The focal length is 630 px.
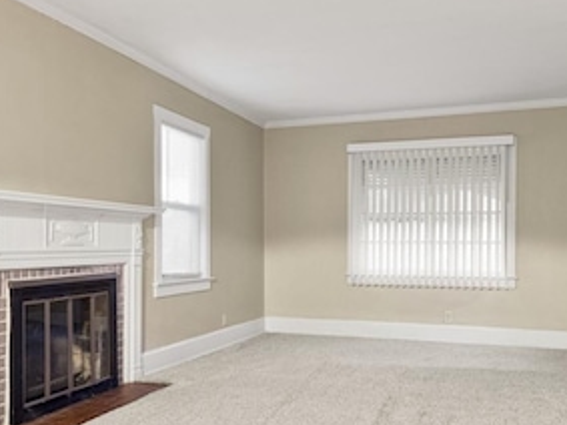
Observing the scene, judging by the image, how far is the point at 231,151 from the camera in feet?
22.7

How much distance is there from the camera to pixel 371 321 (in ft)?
24.0

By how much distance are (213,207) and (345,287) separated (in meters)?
2.01

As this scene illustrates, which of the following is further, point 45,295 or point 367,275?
point 367,275

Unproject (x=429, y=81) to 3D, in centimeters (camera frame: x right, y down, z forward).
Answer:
(137, -122, 595)

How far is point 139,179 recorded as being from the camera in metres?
5.15

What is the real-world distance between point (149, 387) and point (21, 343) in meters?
1.16

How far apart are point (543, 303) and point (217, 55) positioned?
4.29 meters

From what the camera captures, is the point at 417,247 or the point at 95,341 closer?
the point at 95,341

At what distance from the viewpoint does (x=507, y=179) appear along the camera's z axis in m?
6.84

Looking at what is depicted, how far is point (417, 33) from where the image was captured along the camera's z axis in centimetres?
462

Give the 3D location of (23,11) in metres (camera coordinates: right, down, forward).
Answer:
(-1.61, -1.24, 3.90)

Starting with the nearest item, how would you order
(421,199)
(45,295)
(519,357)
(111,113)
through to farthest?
(45,295) → (111,113) → (519,357) → (421,199)

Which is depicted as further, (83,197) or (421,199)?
(421,199)

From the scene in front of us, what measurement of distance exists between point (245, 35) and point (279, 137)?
3.17 m

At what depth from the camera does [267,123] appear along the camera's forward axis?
7.79 meters

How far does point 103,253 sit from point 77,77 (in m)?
1.26

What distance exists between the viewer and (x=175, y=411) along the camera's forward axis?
13.0ft

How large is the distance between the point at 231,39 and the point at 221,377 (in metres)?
2.64

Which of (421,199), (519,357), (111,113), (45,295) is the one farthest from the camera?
(421,199)

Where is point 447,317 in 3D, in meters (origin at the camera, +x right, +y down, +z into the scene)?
(1.84, 1.19, 7.00)

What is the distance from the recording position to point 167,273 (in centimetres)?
570

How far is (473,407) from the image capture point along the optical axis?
4094 mm
